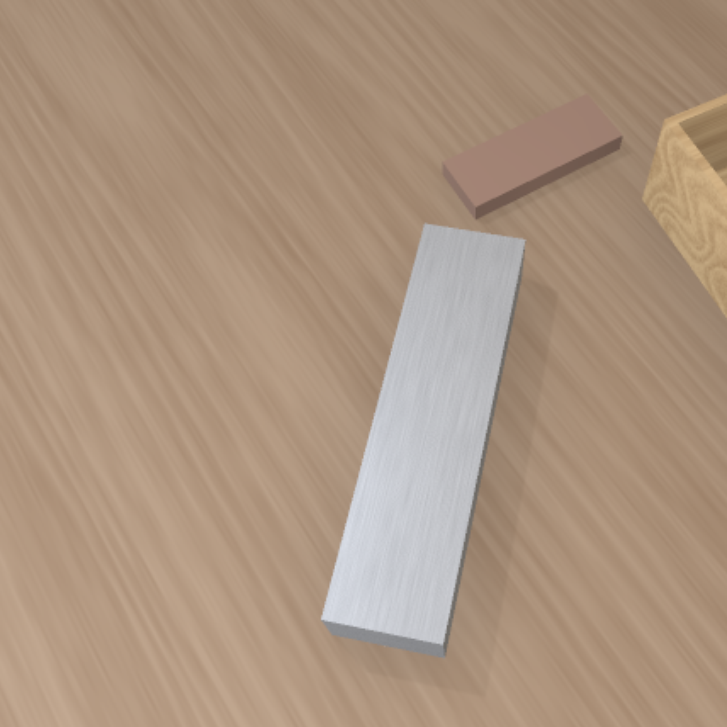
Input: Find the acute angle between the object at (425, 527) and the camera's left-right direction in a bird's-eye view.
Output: Approximately 76°
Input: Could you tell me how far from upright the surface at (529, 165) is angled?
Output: Approximately 90°
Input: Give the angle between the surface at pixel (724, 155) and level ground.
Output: Approximately 90°
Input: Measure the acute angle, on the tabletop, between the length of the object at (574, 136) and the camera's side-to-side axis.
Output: Approximately 28°
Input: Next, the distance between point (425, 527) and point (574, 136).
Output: Approximately 16.7 centimetres
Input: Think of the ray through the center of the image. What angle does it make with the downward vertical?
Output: Approximately 28°
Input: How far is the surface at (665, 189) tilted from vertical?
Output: Approximately 0°
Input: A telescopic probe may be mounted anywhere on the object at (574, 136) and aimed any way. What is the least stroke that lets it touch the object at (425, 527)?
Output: Approximately 2.1 centimetres
